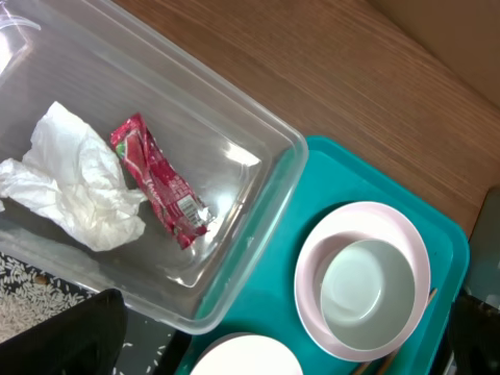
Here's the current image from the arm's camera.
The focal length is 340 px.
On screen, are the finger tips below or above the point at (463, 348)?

above

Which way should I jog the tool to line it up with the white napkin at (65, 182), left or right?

left

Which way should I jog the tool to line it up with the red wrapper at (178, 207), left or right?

left

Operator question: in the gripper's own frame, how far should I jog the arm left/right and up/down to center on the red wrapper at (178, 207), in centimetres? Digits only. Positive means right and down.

(-11.0, 9.3)

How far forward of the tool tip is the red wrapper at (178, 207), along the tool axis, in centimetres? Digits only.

22.3

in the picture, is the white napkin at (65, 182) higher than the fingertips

yes

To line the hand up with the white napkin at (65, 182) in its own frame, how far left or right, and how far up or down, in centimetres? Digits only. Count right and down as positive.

(-19.0, 4.9)

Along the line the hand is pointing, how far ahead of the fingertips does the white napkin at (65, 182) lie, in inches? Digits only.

7.3

